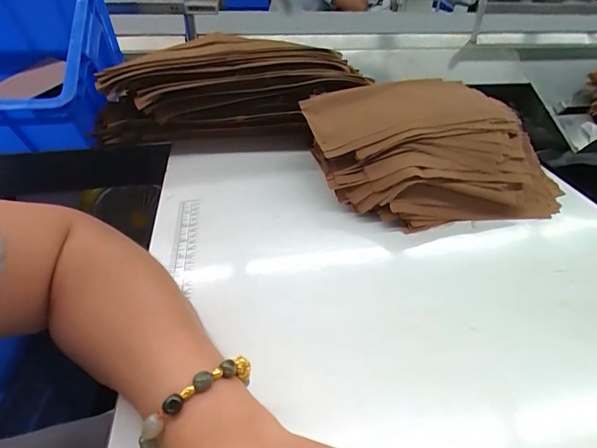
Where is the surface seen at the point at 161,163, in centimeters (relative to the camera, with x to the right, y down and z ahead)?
(-22.1, -9.7, 59.0)

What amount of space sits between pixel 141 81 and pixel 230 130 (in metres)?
0.127

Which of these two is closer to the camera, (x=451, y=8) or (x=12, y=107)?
(x=12, y=107)

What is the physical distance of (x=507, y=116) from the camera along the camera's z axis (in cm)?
45.6

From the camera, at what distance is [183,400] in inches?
7.59

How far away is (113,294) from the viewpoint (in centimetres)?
24.3

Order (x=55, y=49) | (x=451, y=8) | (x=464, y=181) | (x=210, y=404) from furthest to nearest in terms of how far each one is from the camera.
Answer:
(x=451, y=8), (x=55, y=49), (x=464, y=181), (x=210, y=404)

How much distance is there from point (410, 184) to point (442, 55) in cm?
72.6

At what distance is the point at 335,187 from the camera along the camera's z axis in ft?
1.390

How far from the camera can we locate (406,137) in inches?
16.42

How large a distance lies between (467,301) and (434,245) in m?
0.090

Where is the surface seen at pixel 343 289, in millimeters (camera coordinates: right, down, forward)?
(58, 85, 477)

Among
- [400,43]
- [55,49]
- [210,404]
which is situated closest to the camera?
[210,404]

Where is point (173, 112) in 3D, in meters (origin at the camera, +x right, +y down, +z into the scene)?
(-0.167, -0.149, 0.490)

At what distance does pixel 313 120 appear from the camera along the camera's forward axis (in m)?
0.449

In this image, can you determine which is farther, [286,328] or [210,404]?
[286,328]

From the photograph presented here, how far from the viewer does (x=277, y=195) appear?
18.07 inches

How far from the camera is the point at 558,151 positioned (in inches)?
46.94

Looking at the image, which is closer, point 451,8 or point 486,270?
point 486,270

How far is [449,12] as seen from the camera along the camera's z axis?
1.745 metres

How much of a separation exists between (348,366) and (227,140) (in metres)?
0.374

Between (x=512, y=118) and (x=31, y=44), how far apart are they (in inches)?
32.65

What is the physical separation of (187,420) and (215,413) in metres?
0.014
